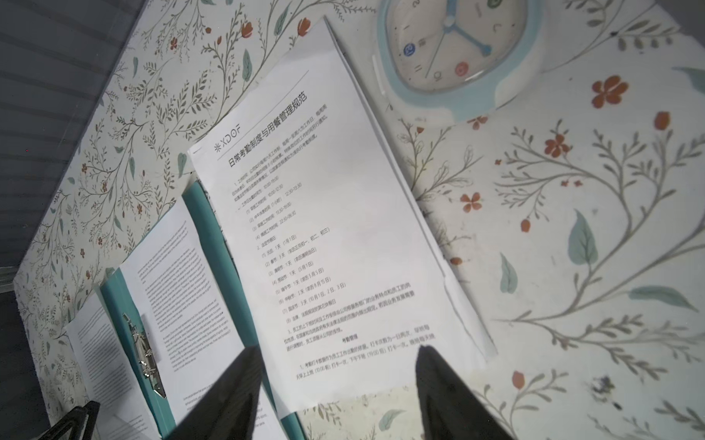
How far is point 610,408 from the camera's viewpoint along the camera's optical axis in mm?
169

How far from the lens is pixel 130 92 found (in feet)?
1.17

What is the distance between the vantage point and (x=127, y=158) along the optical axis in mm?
373

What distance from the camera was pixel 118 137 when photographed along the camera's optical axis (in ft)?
1.24

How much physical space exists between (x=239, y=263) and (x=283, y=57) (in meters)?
0.21

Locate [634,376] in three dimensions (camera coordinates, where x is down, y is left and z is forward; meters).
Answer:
(0.085, -0.164, 0.164)

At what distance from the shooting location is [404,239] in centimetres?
21.3

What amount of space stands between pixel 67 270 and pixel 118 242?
8.45 inches

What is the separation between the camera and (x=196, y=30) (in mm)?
294

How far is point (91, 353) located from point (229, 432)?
0.62 m

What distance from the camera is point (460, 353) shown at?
202 mm

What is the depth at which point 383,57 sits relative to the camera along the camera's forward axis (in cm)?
17.2

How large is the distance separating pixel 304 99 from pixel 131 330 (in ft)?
1.30

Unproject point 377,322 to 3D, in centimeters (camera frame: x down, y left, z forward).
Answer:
(8.3, -2.0, 22.8)

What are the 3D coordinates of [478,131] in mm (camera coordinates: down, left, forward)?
(-59, -88, 185)

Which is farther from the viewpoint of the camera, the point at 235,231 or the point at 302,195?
the point at 235,231

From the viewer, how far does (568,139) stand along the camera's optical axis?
0.17 metres

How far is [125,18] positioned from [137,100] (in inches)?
5.04

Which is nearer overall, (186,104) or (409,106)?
(409,106)

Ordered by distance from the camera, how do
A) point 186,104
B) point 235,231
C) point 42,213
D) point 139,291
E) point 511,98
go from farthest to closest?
1. point 42,213
2. point 139,291
3. point 186,104
4. point 235,231
5. point 511,98

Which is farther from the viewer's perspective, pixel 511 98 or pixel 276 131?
pixel 276 131

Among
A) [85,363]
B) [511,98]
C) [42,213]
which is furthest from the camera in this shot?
[42,213]

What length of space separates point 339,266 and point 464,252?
106 millimetres
